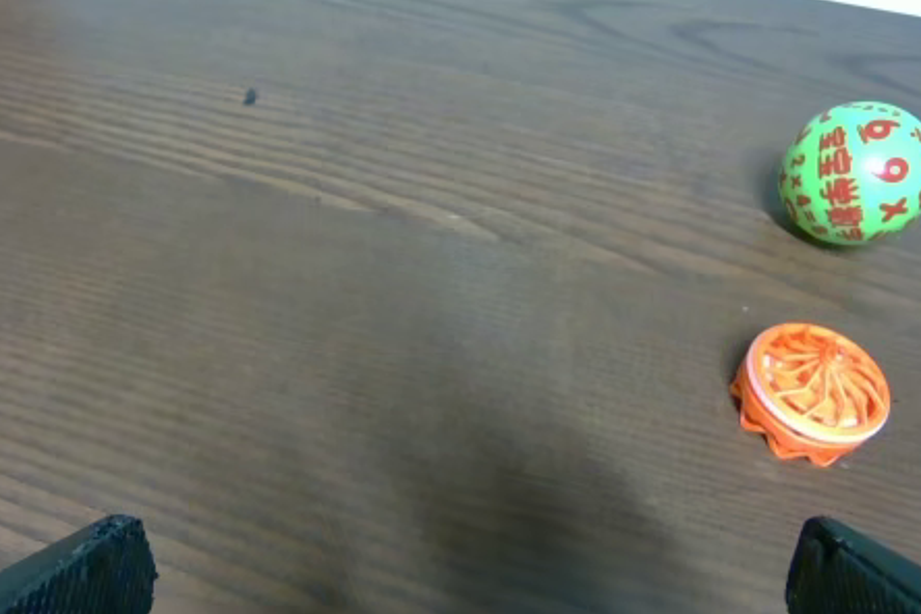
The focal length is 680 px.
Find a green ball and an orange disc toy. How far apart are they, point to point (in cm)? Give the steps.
Green ball: at (857, 179), depth ≈ 29.1 cm
Orange disc toy: at (812, 391), depth ≈ 24.2 cm
Gap across the image ≈ 9.8 cm
Depth gap = 29.1 − 24.2 = 4.9 cm
Total distance = √(gap across the image² + depth gap²) = √(9.8² + 4.9²) = 11.0 cm
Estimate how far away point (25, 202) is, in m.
0.304
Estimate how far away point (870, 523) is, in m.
0.237
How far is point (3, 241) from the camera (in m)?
0.287
